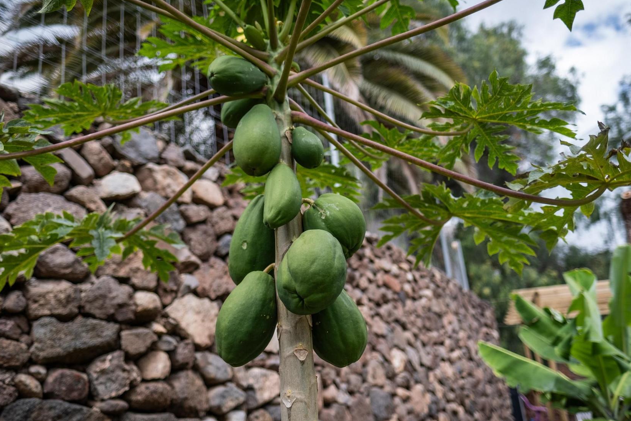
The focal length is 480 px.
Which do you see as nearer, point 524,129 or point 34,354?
point 524,129

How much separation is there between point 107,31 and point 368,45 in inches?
259

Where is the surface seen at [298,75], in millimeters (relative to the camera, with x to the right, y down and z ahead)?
(-47, -358, 1267)

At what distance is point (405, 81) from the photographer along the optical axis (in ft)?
30.2

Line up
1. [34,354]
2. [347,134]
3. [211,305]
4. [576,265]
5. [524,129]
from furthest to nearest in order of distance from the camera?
[576,265] → [211,305] → [34,354] → [524,129] → [347,134]

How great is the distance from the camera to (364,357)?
16.6 ft

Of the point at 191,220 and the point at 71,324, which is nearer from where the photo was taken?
the point at 71,324

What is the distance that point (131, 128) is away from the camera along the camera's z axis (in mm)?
1288

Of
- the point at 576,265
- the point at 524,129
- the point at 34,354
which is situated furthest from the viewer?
the point at 576,265

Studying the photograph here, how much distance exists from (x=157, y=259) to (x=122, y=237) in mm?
358

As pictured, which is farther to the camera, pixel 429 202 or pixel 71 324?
pixel 71 324

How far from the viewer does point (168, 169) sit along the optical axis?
3460 millimetres

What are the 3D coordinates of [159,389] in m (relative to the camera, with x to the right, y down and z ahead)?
(-0.92, 1.05, 2.74)

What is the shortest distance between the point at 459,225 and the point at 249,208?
13632mm

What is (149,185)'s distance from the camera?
3.30m

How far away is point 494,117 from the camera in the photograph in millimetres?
1528

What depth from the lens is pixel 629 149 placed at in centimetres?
124

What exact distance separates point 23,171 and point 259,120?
85.9 inches

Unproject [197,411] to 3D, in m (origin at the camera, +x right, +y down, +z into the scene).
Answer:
(-0.74, 1.27, 2.96)

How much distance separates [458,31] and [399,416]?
15693mm

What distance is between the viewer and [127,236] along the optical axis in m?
1.66

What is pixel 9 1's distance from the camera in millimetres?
3626

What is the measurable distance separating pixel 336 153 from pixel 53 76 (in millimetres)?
3024
